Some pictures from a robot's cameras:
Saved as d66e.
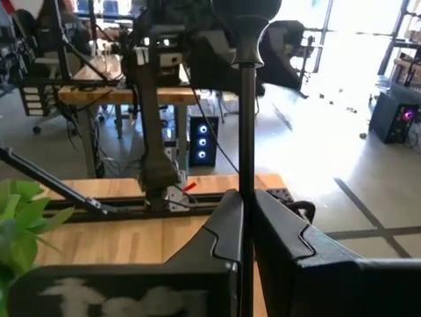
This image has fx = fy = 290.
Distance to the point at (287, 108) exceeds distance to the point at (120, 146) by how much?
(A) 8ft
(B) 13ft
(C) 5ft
C
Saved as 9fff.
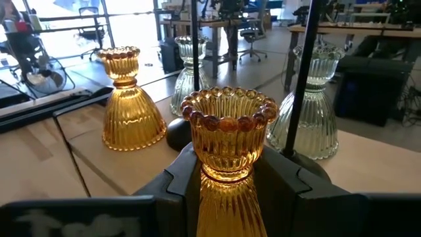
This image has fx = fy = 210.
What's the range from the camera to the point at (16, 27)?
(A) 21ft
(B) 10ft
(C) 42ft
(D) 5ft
B
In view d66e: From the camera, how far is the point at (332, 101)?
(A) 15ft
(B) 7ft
A
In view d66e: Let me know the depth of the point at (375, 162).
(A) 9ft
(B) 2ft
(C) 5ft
A
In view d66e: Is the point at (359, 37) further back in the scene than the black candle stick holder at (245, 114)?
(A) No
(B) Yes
B
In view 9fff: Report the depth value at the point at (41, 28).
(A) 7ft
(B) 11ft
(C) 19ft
B
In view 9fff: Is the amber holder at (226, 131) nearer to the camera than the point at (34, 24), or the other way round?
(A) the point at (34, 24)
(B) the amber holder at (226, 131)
B
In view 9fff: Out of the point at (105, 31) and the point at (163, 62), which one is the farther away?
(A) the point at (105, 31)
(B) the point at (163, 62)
A
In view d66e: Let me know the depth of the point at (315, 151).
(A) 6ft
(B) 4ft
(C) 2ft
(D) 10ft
D
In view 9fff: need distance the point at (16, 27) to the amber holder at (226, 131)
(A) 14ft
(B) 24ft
A
